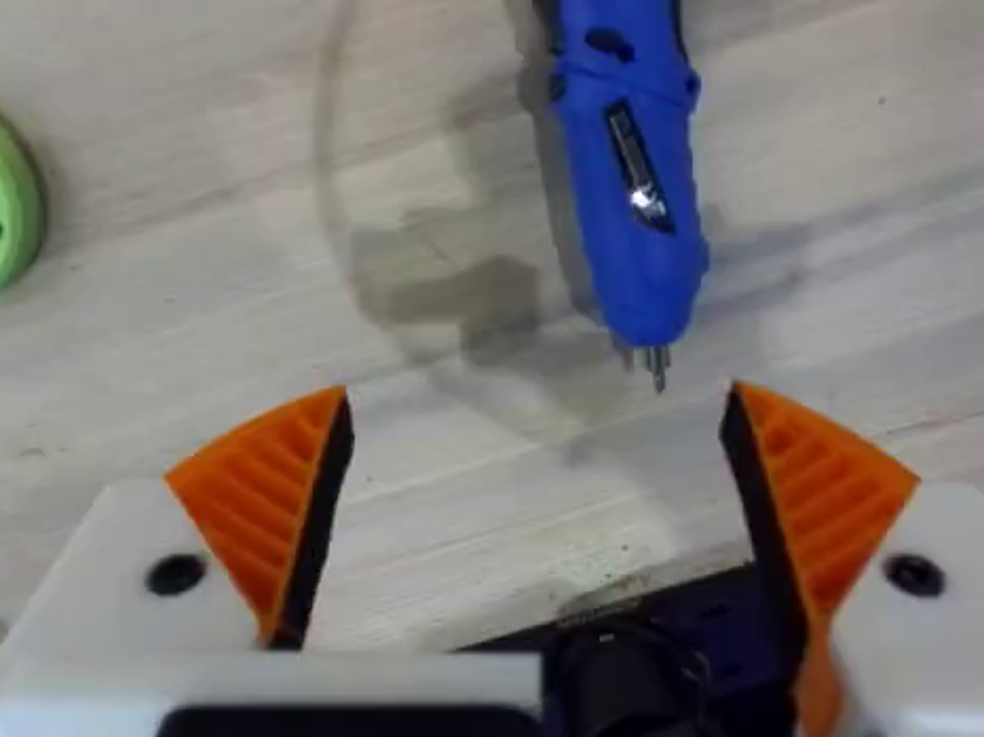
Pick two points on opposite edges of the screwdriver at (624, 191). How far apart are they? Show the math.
Actual size: about 4.4 cm
Opposite edges: (575, 199), (694, 180)
Size in the image = sqrt((694 - 575)^2 + (199 - 180)^2) = 121 px
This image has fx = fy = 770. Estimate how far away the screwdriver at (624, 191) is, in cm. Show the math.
Distance = focal length * actual size / size in the image = 770 * 4.4 / 121 = 28.0 cm
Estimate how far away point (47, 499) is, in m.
0.353
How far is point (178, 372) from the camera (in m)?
0.336
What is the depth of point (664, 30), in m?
0.266
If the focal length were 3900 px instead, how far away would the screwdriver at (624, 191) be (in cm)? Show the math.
Distance = focal length * actual size / size in the image = 3900 * 4.4 / 121 = 141.8 cm
